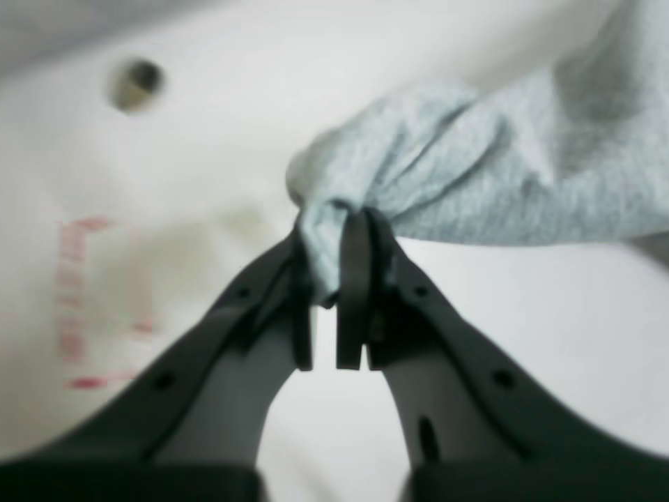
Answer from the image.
Query: Which has the larger depth value, the point at (269, 40) or the point at (57, 411)?
A) the point at (269, 40)
B) the point at (57, 411)
Result: A
Query: What's the z-distance of the point at (66, 393) from the camera?
A) 175 millimetres
B) 716 millimetres
C) 86 millimetres
D) 354 millimetres
Result: D
Query: depth check: the point at (387, 441) beyond the point at (143, 327)?
A) No
B) Yes
Result: A
Query: depth of the point at (99, 383)
A) 613 millimetres
B) 112 millimetres
C) 348 millimetres
D) 198 millimetres
Result: C
Query: Let me know the depth of the point at (297, 445).
A) 154 millimetres
B) 292 millimetres
Result: B
Query: Give an estimate of the distance between the point at (57, 411) and the point at (99, 383).
A) 149 millimetres
B) 49 millimetres
C) 85 millimetres
Result: B
